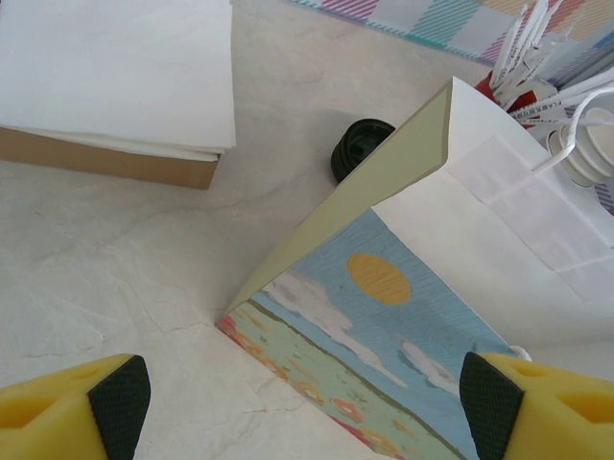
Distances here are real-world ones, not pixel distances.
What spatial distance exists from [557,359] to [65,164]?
44.3cm

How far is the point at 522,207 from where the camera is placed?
22.8 centimetres

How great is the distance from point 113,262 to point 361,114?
379mm

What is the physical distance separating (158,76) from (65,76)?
0.079 metres

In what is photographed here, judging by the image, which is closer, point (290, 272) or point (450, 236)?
point (290, 272)

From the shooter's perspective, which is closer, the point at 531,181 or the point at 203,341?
the point at 531,181

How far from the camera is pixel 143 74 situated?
0.359 m

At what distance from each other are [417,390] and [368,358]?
33 mm

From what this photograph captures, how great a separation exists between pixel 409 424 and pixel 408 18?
2.101 feet

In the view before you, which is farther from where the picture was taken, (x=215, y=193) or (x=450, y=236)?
(x=215, y=193)

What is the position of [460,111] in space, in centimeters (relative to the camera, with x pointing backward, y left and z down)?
(-20.4, -8.6, -6.5)

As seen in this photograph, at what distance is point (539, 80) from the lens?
81.3 centimetres

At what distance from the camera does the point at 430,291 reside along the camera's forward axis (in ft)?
0.485

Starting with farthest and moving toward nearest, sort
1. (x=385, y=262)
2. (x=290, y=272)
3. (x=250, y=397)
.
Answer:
1. (x=250, y=397)
2. (x=290, y=272)
3. (x=385, y=262)

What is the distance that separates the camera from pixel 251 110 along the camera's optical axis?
18.45 inches

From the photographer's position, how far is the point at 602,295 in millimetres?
238

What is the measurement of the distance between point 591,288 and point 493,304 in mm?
68

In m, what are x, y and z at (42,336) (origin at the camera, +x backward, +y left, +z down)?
(-0.306, 0.213, 0.087)

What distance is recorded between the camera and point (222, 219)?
1.321ft

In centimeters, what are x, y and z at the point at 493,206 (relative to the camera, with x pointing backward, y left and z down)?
(-23.9, -12.3, -1.6)

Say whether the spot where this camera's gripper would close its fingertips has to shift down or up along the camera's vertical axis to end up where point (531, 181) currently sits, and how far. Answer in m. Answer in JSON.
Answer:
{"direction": "up", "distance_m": 0.064}

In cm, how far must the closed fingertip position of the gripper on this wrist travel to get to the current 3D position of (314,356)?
18.8

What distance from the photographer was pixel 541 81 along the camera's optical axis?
0.813m

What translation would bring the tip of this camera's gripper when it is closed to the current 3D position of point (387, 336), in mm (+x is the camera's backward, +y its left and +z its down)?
(-100, -43, 19)

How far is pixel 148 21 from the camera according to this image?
0.381 metres

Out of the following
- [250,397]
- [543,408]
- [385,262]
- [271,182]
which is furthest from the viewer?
[271,182]

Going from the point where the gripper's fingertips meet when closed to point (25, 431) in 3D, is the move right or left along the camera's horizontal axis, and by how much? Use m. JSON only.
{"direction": "left", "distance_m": 0.044}
